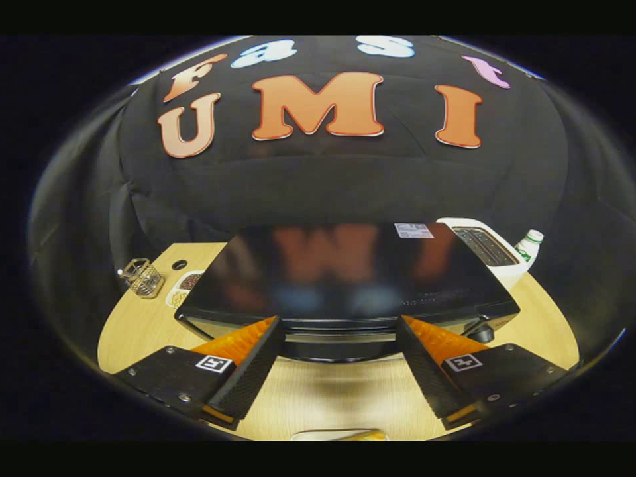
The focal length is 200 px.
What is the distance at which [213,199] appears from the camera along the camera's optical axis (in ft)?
2.570

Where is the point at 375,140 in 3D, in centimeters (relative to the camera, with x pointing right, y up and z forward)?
(21.4, 36.4, 60.4)

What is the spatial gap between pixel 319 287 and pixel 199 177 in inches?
33.30

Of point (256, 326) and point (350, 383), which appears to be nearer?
point (256, 326)

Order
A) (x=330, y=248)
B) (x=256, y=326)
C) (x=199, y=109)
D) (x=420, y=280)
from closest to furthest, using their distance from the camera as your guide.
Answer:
(x=256, y=326)
(x=420, y=280)
(x=330, y=248)
(x=199, y=109)

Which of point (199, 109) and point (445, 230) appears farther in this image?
point (199, 109)

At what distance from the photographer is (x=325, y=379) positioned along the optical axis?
25.6 centimetres

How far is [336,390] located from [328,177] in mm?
678

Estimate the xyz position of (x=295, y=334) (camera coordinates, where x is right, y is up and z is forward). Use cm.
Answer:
(-2.0, -8.8, 15.9)

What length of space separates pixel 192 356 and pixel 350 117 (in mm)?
741

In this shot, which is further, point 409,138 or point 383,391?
point 409,138

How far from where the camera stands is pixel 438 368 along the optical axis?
0.208 feet

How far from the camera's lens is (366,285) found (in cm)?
20.0

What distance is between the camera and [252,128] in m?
0.623

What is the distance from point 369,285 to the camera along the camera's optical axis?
0.201 metres

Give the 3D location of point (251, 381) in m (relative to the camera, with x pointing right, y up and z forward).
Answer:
(-0.036, -0.078, 0.074)

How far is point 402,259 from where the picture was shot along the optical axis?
0.236 m

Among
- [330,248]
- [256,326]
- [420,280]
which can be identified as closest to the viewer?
[256,326]

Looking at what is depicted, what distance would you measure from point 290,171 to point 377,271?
23.71 inches

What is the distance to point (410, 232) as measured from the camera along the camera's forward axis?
298mm

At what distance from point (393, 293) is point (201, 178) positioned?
904 millimetres

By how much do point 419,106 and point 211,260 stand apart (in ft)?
3.089

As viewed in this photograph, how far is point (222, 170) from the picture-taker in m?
0.715
